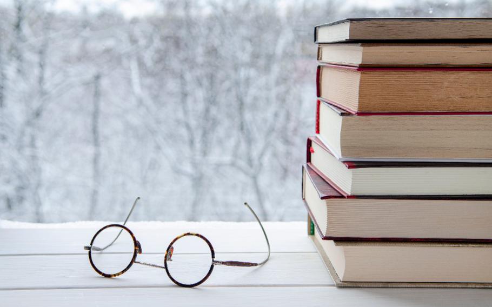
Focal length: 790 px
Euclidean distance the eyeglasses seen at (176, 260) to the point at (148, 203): 178 millimetres
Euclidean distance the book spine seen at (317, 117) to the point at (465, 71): 176 millimetres
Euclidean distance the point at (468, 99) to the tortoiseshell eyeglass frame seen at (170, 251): 283 millimetres
